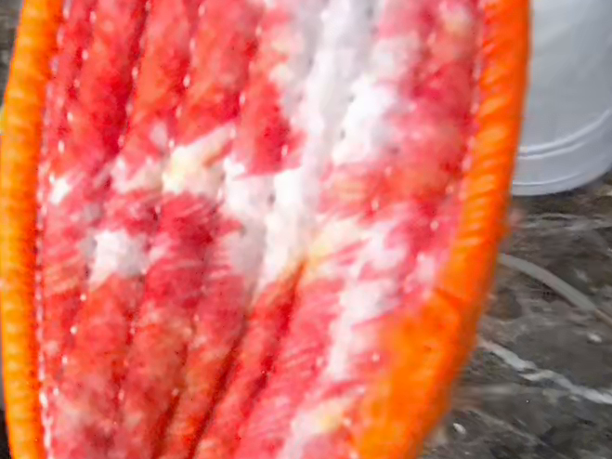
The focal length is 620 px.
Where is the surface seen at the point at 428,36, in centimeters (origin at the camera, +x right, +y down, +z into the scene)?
(1.3, -2.0, 8.3)

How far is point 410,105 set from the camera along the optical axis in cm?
8.1

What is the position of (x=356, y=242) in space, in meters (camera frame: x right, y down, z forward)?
(0.005, 0.002, 0.078)

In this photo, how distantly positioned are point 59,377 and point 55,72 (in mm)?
37

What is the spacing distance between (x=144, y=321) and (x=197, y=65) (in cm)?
3.2

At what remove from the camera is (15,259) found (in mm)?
76

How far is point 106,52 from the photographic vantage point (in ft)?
0.263

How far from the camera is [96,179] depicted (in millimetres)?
79

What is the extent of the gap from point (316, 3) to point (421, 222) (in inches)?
1.14

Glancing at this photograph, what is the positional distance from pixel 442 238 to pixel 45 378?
0.164 ft

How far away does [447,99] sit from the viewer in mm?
80

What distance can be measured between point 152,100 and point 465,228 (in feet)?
0.132

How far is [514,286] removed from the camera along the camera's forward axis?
332mm

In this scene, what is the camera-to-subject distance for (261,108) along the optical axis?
0.274 ft

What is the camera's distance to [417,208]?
0.078m

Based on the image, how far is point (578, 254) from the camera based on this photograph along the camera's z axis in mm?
332

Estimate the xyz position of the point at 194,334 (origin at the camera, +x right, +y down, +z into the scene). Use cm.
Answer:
(-1.5, 1.3, 7.9)
